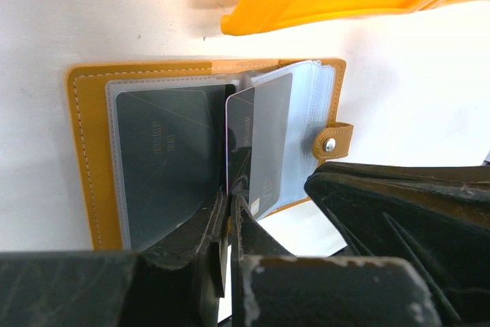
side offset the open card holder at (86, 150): left: 5.3 cm
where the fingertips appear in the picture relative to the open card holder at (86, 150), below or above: below
